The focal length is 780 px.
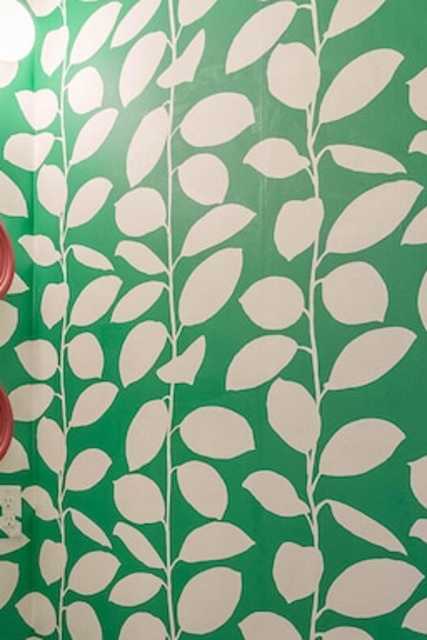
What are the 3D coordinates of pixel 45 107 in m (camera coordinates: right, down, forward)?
(-0.40, -0.48, 2.04)

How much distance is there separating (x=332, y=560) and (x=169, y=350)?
0.57 m

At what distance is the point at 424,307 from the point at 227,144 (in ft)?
1.81

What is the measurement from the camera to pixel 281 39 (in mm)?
1554

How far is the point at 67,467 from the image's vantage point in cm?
176

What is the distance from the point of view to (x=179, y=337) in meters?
1.59

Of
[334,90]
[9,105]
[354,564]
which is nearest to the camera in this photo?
[354,564]

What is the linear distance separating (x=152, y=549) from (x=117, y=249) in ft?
2.15

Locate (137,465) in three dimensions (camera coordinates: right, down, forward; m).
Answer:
(-0.16, 0.31, 1.61)

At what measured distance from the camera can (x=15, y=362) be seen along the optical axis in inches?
74.0

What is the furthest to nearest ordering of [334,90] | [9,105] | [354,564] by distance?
1. [9,105]
2. [334,90]
3. [354,564]

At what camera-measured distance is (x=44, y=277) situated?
194cm

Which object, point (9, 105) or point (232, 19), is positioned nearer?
point (232, 19)

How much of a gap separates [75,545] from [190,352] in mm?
532

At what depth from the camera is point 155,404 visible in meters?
1.60

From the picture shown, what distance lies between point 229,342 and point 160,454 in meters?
0.27

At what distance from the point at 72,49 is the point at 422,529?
1400 millimetres

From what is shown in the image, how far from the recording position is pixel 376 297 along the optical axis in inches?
51.3

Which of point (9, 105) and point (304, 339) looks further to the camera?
point (9, 105)

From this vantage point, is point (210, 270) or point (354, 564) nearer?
point (354, 564)

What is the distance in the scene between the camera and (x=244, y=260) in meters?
1.51

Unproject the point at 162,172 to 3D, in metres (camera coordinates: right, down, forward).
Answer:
(-0.10, -0.28, 1.70)

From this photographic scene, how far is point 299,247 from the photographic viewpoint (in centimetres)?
143
